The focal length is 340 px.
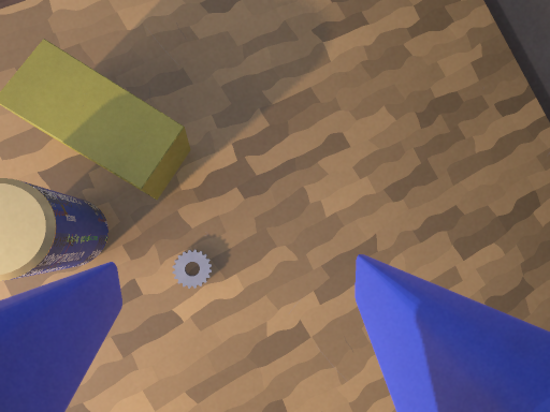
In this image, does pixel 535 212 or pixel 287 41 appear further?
pixel 535 212

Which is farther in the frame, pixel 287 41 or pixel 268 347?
pixel 287 41

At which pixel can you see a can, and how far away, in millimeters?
(46, 230), 220 millimeters

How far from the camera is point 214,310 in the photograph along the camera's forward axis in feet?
1.149

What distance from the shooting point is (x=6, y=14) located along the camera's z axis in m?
0.343

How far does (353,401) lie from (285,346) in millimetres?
96

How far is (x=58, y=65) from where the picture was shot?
0.896 ft

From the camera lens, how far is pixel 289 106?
1.264 feet

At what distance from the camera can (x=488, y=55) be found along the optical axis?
43.8 cm

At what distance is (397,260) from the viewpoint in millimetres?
390

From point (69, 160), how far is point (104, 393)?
22.8cm

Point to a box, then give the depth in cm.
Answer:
[97,118], 27.4 cm

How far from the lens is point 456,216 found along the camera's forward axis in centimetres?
40.8

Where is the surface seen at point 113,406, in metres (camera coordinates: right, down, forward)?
(-0.153, 0.190, 0.326)

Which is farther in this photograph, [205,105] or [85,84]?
[205,105]

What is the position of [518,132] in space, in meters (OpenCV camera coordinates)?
(0.308, -0.093, 0.434)

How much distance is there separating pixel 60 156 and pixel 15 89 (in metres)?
0.085

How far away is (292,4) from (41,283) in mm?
398

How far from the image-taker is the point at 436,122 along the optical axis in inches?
16.36

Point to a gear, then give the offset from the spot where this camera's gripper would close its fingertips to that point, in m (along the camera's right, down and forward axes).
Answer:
(185, 275), offset (-0.077, 0.045, 0.231)
